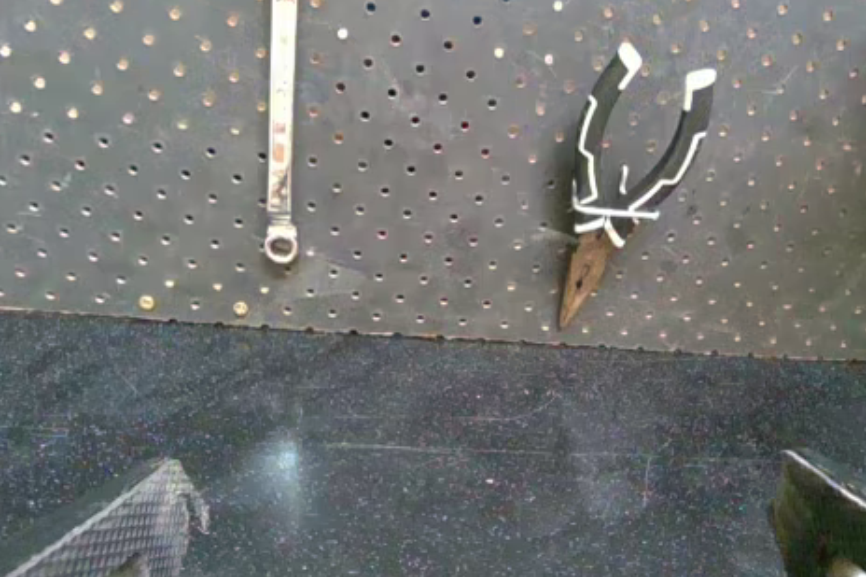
Input: How far would the fingers have to move in a straight line to touch the pegboard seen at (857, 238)? Reply in plain English.
Output: 365 millimeters away.
Input: How far apart are the jaw tips and the pliers? Reply in plain English.
Output: 230 millimeters away.
